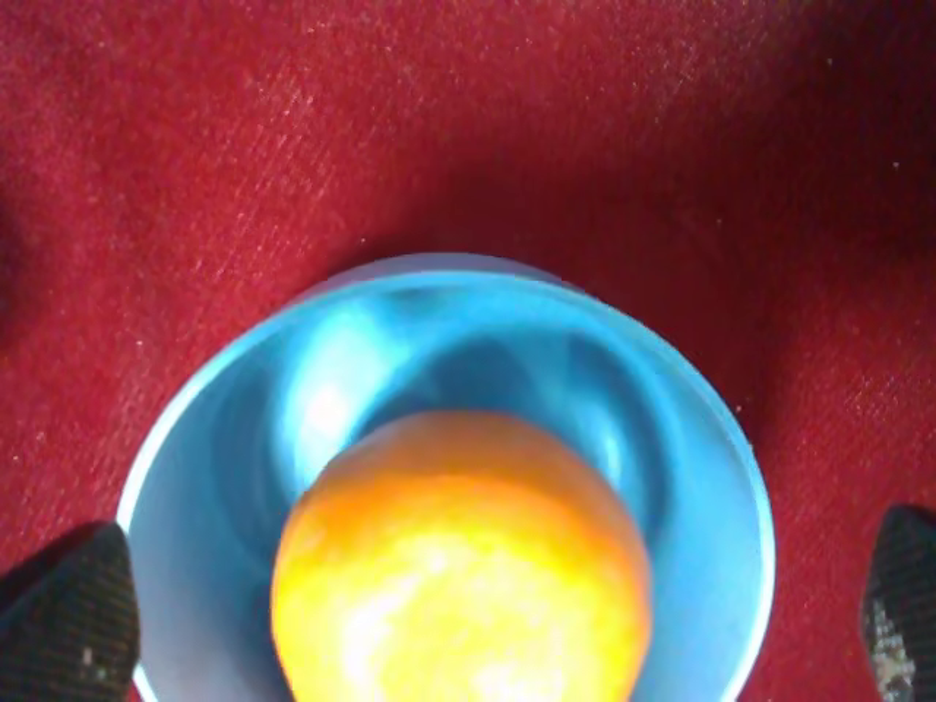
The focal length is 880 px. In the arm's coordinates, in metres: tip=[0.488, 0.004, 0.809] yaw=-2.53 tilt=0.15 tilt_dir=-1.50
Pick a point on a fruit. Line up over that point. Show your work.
Fruit: at (461, 565)
Spot straight below the gripper: (478, 467)
Gap right in the picture ≈ -0.004 m
Gap up in the picture ≈ -0.012 m
Picture right, in the arm's axes = (cos(yaw), sin(yaw)) = (cos(-2.53), sin(-2.53)) = (-0.819, -0.574)
Picture up, in the arm's axes = (-sin(yaw), cos(yaw)) = (0.574, -0.819)
Move = gap right * picture right + gap up * picture up = -0.004 * (-0.819, -0.574) + (-0.012) * (0.574, -0.819) = (-0.004, 0.012) m
Target = tip + move = (0.488, 0.004) + (-0.004, 0.012) = (0.484, 0.016) m
Length of the move = sqrt((-0.004)^2 + 0.012^2) = 0.013 m
Lined up before the move (within 0.02 m)? 0.013 < 0.02, so yes
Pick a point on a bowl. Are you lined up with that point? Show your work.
Bowl: at (702, 438)
Spot straight below the gripper: (478, 467)
Gap right in the picture ≈ 0.046 m
Gap up in the picture ≈ -0.001 m
Picture right, in the arm's axes = (cos(yaw), sin(yaw)) = (cos(-2.53), sin(-2.53)) = (-0.819, -0.574)
Picture up, in the arm's axes = (-sin(yaw), cos(yaw)) = (0.574, -0.819)
Move = gap right * picture right + gap up * picture up = 0.046 * (-0.819, -0.574) + (-0.001) * (0.574, -0.819) = (-0.038, -0.026) m
Target = tip + move = (0.488, 0.004) + (-0.038, -0.026) = (0.450, -0.022) m
Length of the move = sqrt((-0.038)^2 + (-0.026)^2) = 0.046 m
Lined up (within 0.02 m)? 0.046 >= 0.02, so no
